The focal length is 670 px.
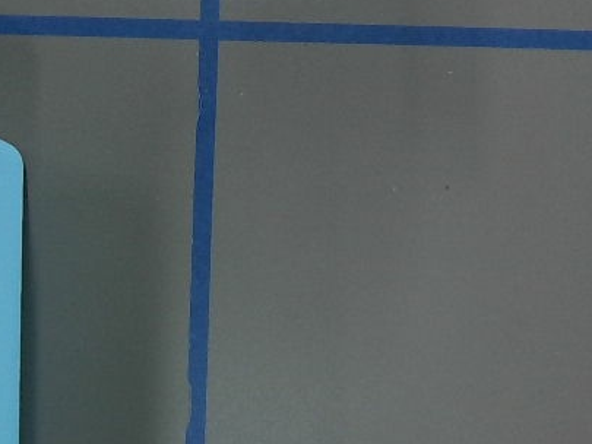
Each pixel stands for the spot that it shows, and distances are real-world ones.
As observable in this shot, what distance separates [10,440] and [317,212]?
0.644 feet

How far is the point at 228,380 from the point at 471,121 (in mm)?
191

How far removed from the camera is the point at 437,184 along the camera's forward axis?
366 millimetres

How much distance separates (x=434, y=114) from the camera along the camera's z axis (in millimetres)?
365

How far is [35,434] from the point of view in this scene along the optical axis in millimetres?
359

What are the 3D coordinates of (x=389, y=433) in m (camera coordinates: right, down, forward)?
(0.050, 0.113, 0.369)

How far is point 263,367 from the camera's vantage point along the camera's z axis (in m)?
0.36

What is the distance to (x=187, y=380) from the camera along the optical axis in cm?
36.2

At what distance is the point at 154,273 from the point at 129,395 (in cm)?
6.6

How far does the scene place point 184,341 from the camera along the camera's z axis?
36.2cm

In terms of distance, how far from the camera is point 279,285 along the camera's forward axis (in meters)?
0.36

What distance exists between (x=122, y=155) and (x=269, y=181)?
3.16 inches

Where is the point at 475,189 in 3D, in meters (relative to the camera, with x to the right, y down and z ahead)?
(0.096, -0.018, 0.367)

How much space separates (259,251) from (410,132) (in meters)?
0.10

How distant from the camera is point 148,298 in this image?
36.0cm

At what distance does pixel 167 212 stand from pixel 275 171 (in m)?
0.06

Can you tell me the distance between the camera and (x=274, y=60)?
35.9cm

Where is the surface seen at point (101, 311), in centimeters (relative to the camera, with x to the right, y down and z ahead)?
(-10.4, 4.8, 35.9)
